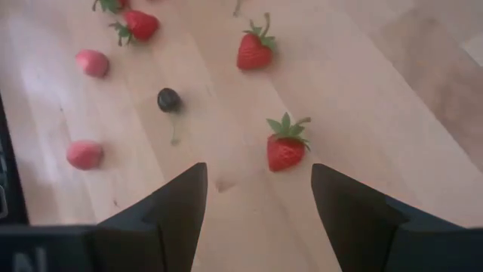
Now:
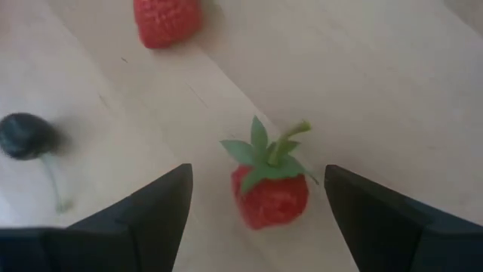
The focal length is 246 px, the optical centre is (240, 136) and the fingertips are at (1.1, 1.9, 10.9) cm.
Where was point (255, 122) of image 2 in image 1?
[285, 114]
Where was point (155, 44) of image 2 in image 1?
[244, 68]
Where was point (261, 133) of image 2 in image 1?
[287, 120]
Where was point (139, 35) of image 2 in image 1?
[236, 61]
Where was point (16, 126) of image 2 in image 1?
[166, 94]
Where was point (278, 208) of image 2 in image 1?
[286, 153]
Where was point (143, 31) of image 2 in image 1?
[240, 61]
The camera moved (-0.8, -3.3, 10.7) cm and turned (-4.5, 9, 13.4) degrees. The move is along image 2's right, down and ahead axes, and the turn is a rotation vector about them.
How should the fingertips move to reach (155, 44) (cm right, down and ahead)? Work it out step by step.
Same point in image 1: (244, 68)
Lens distortion: small
With the camera's turn undone = (244, 68) rotated by (4.5, -9, -13.4) degrees = (186, 51)
Disparity in x = 186 − 155 = 31 px
Pixels from centre = 186 − 240 = -54 px
Depth = (focal length × move right − pixels from centre × move ahead) ÷ disparity = (246 × (-0.8) − (-54) × 10.7) ÷ 31 = (-196.8 − (-577.8)) ÷ 31 = 381 ÷ 31 = 12.3 cm
Right of the camera = (x − centre x) × depth ÷ focal length = (155 − 240) × 12.3 ÷ 246 = -4.2 cm
Down from the camera = (y − centre y) × depth ÷ focal length = (44 − 136) × 12.3 ÷ 246 = -4.6 cm
Offset = (right, down, depth) − fingertips = (-4.2, -4.6, 12.3) − (1.1, 1.9, 10.9) = (-5.3, -6.5, 1.4) cm
Would closing now pinch that exact spot? no
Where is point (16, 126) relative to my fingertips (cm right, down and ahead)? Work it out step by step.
Same point in image 1: (166, 94)
Lens distortion: small
With the camera's turn undone = (166, 94) rotated by (4.5, -9, -13.4) degrees = (109, 95)
Disparity in x = 109 − 16 = 93 px
Pixels from centre = 109 − 240 = -131 px
Depth = (focal length × move right − pixels from centre × move ahead) ÷ disparity = (246 × (-0.8) − (-131) × 10.7) ÷ 93 = (-196.8 − (-1401.7)) ÷ 93 = 1204.9 ÷ 93 = 13.0 cm
Right of the camera ≈ -12.1 cm
Down from the camera ≈ -0.5 cm
Offset = (right, down, depth) − fingertips = (-12.1, -0.5, 13.0) − (1.1, 1.9, 10.9) = (-13.2, -2.4, 2.1) cm
Would closing now pinch that exact spot? no
